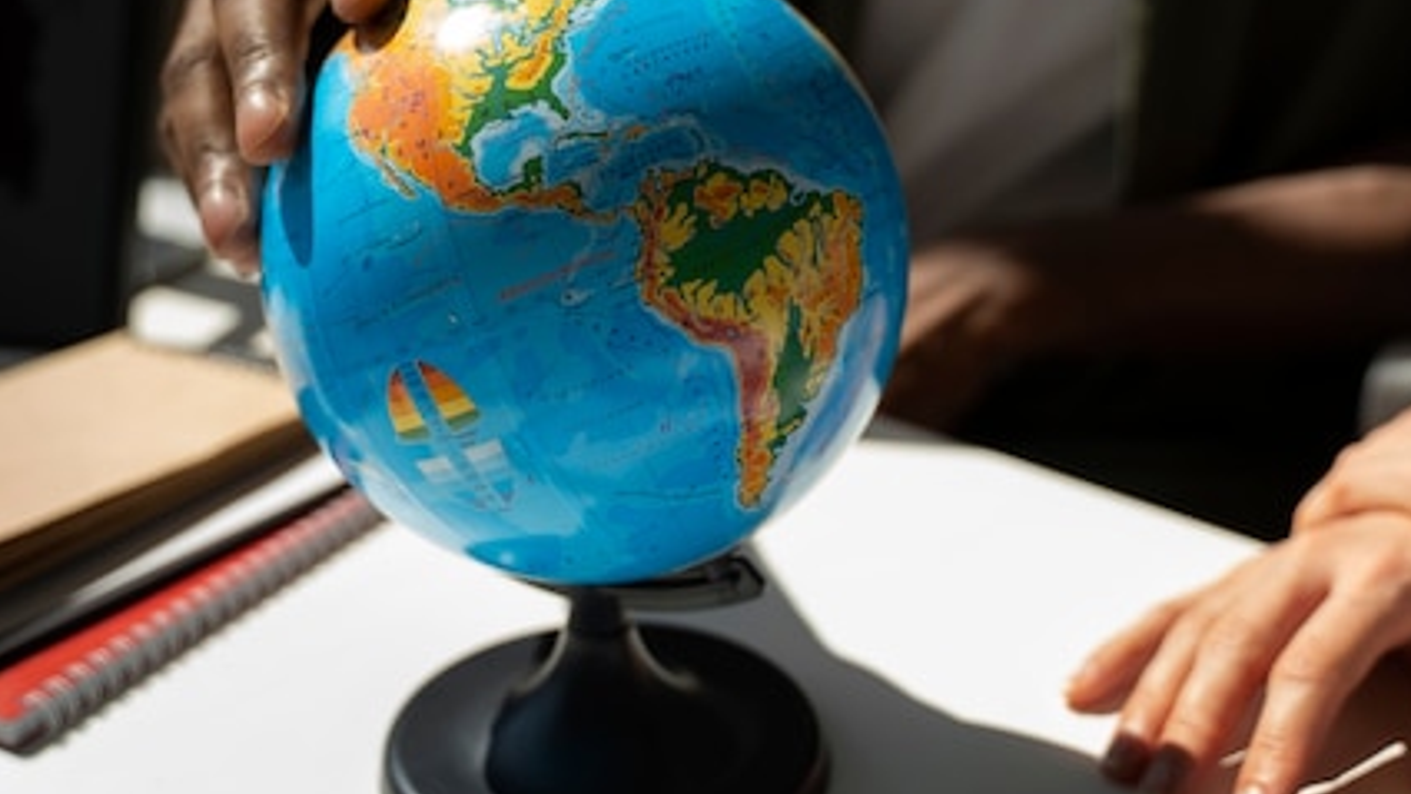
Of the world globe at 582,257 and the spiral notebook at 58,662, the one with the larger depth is the spiral notebook.
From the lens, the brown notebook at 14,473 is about 763 millimeters away.
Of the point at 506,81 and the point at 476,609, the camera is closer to the point at 506,81.
